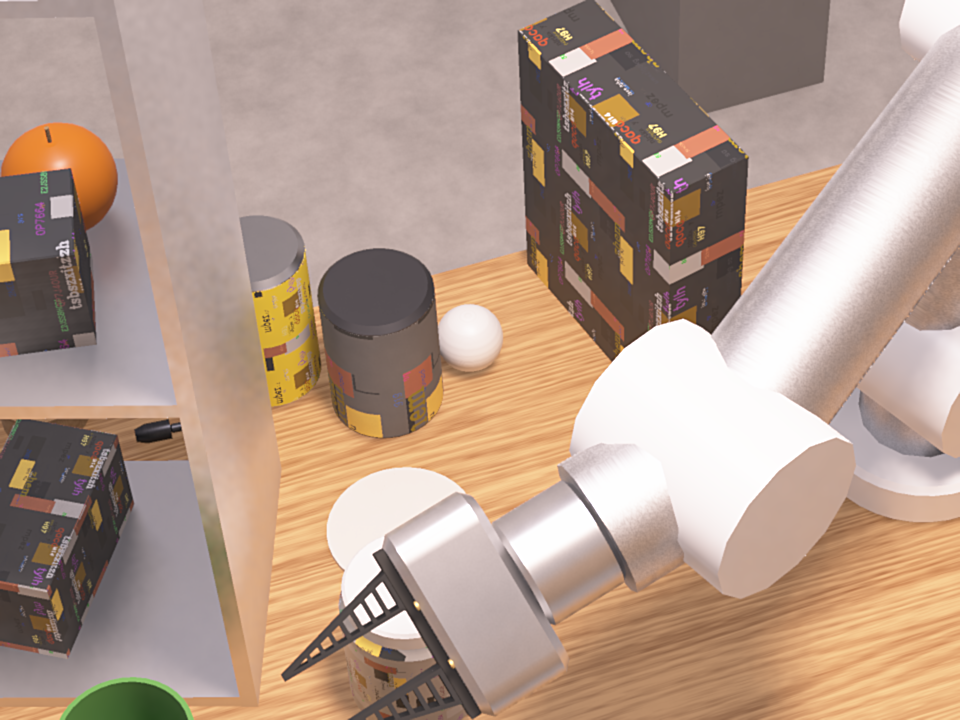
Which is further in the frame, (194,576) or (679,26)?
(679,26)

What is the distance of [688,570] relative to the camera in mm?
1541

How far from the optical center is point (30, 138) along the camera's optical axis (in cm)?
132.6

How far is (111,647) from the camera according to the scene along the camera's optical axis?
1.510 metres

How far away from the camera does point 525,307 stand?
66.50 inches

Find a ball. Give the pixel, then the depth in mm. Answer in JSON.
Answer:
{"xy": [470, 337], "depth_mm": 1621}

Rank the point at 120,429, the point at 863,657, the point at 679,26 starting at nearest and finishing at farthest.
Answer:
the point at 863,657 → the point at 120,429 → the point at 679,26

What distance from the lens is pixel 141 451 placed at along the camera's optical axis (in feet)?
5.321

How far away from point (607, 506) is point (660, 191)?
29.1 centimetres

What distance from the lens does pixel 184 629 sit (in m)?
1.517

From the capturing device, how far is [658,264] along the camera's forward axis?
59.60 inches

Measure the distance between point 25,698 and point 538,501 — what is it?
40.5 centimetres

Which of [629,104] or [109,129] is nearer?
[629,104]

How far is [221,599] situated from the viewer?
140.5cm

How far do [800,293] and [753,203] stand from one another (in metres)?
0.477

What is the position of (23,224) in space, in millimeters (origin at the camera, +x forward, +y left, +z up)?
(1265, 232, 69)

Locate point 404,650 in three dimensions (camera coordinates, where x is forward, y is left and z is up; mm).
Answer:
(1406, 43, -164)

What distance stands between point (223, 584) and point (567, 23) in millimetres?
421
